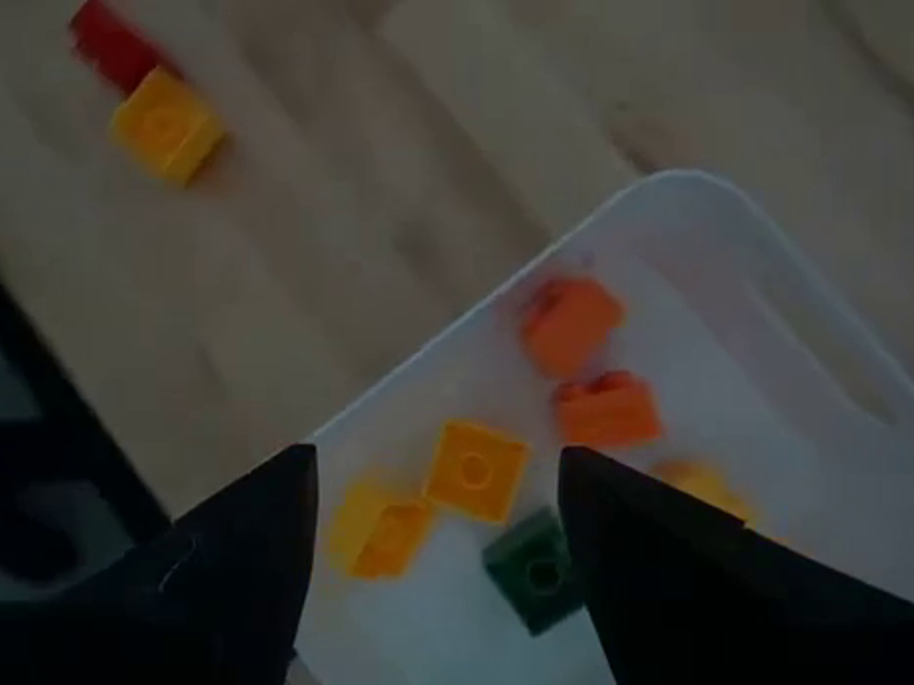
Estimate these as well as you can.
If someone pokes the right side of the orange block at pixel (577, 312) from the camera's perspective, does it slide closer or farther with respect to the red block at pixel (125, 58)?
closer
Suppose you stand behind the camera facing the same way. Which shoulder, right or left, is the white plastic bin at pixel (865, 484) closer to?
right
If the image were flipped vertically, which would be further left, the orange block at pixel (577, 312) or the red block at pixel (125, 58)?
the red block
